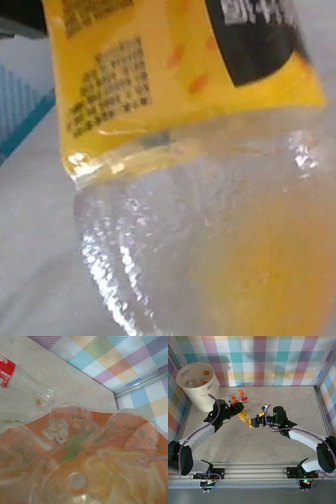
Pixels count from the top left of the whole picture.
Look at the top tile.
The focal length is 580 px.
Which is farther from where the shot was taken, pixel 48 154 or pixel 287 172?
pixel 48 154

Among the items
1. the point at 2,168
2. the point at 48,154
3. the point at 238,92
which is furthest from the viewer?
the point at 2,168

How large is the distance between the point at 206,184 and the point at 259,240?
0.02 metres

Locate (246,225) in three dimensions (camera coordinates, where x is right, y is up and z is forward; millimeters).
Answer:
(16, -11, 116)

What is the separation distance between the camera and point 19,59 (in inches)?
26.69

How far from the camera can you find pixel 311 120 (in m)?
0.12

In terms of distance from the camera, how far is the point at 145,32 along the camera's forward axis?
0.388 ft

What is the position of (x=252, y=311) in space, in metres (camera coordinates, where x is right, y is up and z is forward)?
(0.018, -0.029, 0.121)

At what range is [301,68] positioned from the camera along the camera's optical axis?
12.3cm

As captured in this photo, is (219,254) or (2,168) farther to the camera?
(2,168)

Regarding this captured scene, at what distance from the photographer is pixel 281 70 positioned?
11.8 centimetres

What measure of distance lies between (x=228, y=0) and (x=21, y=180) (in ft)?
1.71

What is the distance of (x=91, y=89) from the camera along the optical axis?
124mm

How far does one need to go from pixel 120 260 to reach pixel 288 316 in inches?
1.46

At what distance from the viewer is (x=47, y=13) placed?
0.14m

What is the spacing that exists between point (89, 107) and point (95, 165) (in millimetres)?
13

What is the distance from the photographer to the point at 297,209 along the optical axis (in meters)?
0.12
